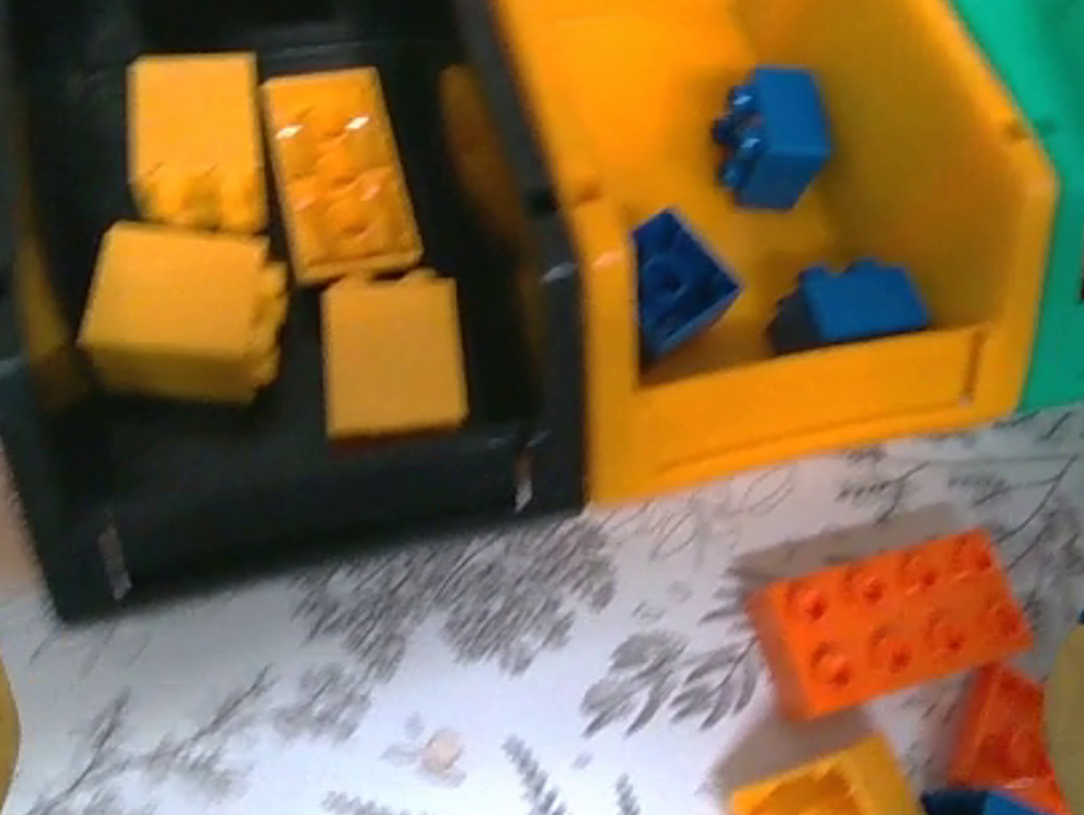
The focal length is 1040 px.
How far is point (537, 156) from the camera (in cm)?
23.1
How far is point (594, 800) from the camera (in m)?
0.244
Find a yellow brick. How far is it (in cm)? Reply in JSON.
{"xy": [188, 305], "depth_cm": 25.0}
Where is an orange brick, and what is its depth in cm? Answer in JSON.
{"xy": [877, 626], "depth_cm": 25.4}
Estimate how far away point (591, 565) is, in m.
0.270
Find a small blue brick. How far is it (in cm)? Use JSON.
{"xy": [775, 132], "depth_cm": 30.1}
